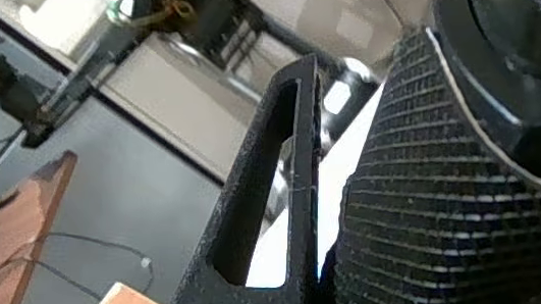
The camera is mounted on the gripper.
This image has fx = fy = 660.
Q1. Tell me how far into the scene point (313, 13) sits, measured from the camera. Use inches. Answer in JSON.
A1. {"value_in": 66.1}

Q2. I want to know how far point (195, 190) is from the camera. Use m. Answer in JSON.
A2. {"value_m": 1.785}

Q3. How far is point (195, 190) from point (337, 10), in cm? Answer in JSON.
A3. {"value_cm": 60.3}

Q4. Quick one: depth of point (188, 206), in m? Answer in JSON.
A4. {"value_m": 1.786}

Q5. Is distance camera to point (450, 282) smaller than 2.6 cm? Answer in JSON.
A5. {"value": false}

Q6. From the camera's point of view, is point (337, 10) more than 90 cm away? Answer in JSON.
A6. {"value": true}

